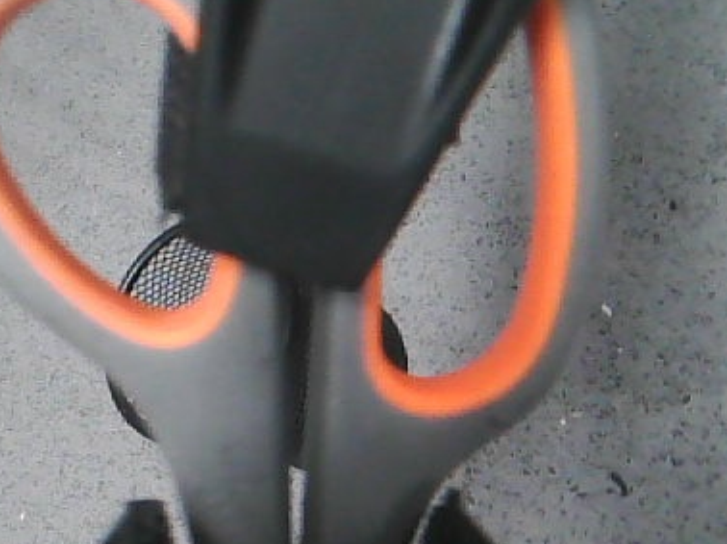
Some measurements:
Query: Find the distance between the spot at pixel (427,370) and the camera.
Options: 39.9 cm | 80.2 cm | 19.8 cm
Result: 39.9 cm
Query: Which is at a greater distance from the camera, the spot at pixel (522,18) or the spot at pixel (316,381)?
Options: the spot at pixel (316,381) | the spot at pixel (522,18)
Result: the spot at pixel (316,381)
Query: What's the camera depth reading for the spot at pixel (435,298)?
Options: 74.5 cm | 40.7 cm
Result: 40.7 cm
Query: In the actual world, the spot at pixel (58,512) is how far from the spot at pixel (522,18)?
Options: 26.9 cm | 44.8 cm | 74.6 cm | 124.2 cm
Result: 44.8 cm
